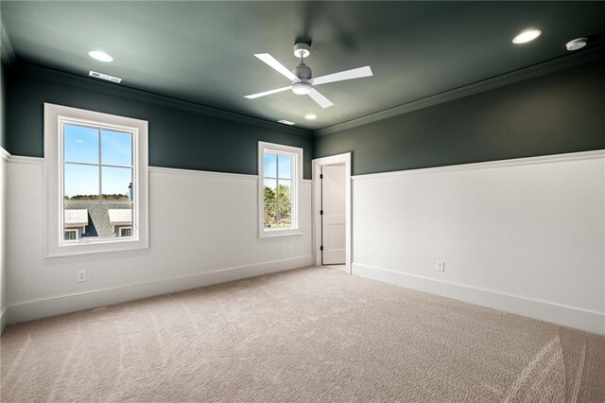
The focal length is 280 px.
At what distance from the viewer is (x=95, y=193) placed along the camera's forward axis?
3.39 meters

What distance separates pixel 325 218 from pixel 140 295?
11.1 ft

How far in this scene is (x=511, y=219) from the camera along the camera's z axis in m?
3.18

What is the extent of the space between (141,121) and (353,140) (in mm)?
3300

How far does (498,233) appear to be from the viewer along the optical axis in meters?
3.28

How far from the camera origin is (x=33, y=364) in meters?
2.15

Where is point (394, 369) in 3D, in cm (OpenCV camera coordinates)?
(70, 127, 210)

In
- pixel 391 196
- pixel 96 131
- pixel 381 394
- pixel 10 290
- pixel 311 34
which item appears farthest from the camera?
pixel 391 196

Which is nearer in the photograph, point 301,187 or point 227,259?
point 227,259

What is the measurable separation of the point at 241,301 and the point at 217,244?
1.13 m

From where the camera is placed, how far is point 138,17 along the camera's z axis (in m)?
2.18

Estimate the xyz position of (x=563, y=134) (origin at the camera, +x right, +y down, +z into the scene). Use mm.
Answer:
(2725, -695, 2889)

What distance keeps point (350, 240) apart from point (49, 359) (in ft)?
13.1

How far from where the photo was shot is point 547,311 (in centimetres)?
293

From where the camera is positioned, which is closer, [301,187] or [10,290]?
[10,290]

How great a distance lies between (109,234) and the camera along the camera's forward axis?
349cm

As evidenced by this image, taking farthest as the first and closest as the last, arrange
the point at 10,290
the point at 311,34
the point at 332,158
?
the point at 332,158
the point at 10,290
the point at 311,34

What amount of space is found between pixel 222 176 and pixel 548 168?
414cm

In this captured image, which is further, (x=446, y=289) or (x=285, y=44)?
(x=446, y=289)

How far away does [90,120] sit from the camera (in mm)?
3312

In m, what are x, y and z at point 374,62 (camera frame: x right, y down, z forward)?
(0.76, -1.45, 2.89)

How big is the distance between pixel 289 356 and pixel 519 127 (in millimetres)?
3463

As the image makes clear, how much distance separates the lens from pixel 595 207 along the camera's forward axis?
2.69 m
